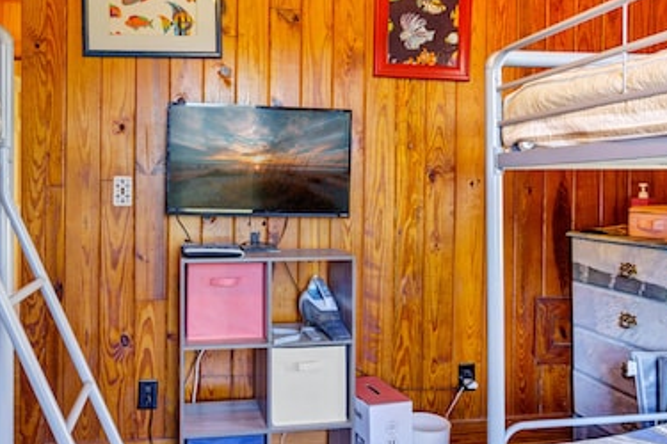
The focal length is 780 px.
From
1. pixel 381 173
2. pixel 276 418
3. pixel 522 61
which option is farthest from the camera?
pixel 381 173

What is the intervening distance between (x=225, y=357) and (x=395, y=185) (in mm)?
983

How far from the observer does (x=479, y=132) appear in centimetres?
328

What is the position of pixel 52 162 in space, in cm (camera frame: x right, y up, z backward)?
(-106, 22, -304)

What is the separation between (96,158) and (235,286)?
78cm

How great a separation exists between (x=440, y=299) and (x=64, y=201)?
1.55m

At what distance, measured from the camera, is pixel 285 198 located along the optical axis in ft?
10.1

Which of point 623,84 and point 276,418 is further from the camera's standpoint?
point 276,418

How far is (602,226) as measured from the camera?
3.37 metres

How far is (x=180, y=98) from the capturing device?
309 centimetres

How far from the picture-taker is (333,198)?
3.13 metres

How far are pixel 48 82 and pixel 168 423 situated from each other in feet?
4.57

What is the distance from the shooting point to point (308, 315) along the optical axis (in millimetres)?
2969

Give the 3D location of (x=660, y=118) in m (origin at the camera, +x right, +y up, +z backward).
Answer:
(0.63, 0.20, -1.47)

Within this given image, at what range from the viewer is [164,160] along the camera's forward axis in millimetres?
3090

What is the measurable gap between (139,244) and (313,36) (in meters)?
1.08

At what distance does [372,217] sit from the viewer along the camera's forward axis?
322 centimetres

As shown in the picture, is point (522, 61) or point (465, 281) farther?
point (465, 281)

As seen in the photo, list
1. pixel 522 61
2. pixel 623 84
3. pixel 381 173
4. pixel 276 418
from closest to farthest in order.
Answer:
1. pixel 623 84
2. pixel 522 61
3. pixel 276 418
4. pixel 381 173

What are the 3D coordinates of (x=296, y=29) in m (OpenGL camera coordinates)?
(-0.15, 0.77, -3.17)

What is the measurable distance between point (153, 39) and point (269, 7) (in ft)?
1.54

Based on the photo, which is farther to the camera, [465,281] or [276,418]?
[465,281]

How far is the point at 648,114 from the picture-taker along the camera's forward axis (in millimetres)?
1510
